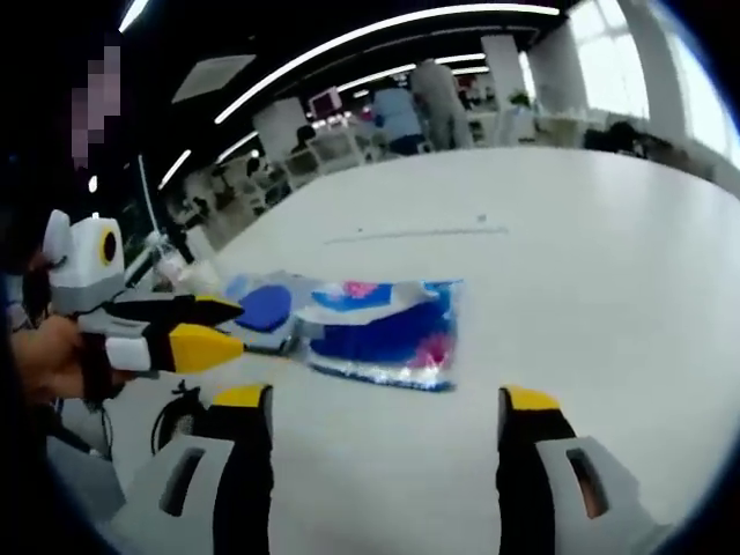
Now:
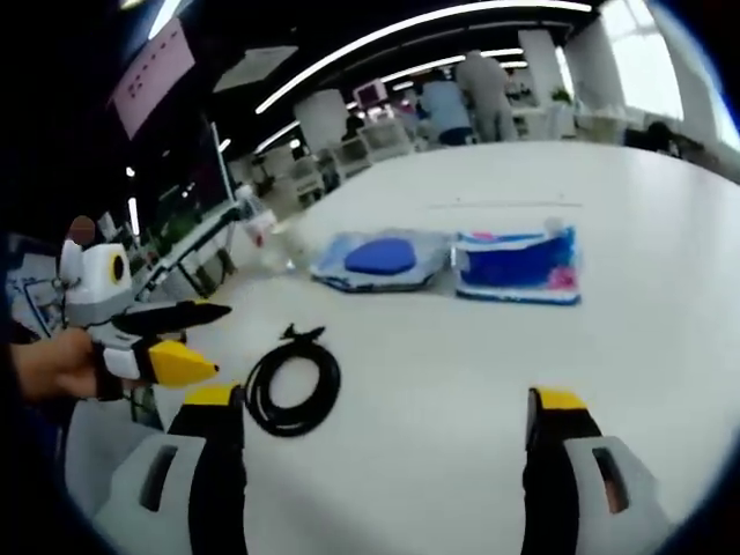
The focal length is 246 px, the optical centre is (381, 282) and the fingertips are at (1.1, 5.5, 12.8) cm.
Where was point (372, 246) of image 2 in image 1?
[256, 295]
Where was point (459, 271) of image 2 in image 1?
[310, 339]
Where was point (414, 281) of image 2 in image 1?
[273, 345]
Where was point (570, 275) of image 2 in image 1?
[444, 348]
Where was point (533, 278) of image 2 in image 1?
[394, 351]
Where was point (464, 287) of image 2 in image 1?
[315, 358]
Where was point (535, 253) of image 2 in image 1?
[394, 323]
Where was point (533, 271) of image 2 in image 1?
[394, 343]
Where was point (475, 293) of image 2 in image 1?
[326, 366]
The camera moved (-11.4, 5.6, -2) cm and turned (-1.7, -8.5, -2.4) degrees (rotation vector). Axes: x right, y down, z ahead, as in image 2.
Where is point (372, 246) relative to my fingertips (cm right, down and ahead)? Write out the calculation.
In image 1: (256, 295)
Lens distortion: too large to triangulate
Depth ≈ 36.1 cm
Right of the camera = (x - centre x) · depth / focal length = (372 - 381) · 36.1 / 246 = -1.3 cm
Down from the camera = (y - centre y) · depth / focal length = (246 - 282) · 36.1 / 246 = -5.3 cm
Offset = (right, down, depth) - fingertips = (-1.3, -5.3, 36.1) - (1.1, 5.5, 12.8) = (-2.4, -10.8, 23.3) cm
Between the fingers? no
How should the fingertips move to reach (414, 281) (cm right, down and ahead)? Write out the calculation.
In image 1: (273, 345)
Lens distortion: too large to triangulate
Depth ≈ 26.8 cm
Right of the camera = (x - centre x) · depth / focal length = (414 - 381) · 26.8 / 246 = 3.6 cm
Down from the camera = (y - centre y) · depth / focal length = (281 - 282) · 26.8 / 246 = -0.1 cm
Offset = (right, down, depth) - fingertips = (3.6, -0.1, 26.8) - (1.1, 5.5, 12.8) = (2.5, -5.6, 14.0) cm
Between the fingers? no
